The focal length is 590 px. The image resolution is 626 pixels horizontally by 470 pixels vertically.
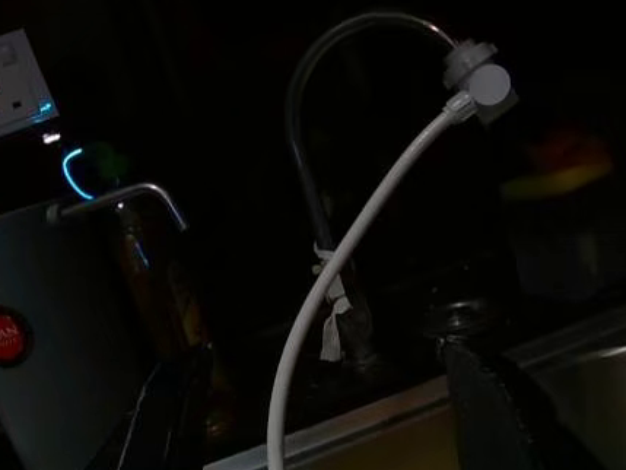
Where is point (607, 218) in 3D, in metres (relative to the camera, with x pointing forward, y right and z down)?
(0.587, 0.288, -0.016)

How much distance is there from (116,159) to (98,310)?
0.463 ft

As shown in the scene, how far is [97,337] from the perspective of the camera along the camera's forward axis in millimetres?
452

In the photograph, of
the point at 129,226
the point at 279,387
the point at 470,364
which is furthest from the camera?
the point at 129,226

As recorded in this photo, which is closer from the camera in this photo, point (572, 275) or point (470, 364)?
point (470, 364)

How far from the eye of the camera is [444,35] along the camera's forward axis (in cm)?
46.8

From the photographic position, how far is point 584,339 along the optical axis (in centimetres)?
54.9

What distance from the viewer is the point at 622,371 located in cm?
51.8

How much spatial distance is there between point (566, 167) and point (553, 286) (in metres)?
0.125

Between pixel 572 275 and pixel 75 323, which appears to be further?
pixel 572 275

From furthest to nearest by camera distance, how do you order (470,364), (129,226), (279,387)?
1. (129,226)
2. (279,387)
3. (470,364)

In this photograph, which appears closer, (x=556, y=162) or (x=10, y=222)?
(x=10, y=222)

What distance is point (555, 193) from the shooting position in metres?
0.575

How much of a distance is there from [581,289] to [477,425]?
563 millimetres

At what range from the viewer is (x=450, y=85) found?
0.476 m

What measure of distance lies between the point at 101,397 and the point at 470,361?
16.55 inches

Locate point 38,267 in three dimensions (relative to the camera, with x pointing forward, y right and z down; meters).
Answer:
(0.426, -0.206, 0.024)

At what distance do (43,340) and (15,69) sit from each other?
274mm

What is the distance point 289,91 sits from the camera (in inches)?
20.12

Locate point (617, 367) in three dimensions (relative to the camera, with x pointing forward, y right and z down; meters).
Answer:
(0.519, 0.267, 0.116)

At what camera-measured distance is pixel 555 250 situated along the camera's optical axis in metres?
0.600

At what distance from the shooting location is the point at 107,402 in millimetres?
454

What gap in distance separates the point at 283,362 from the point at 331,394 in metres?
0.155
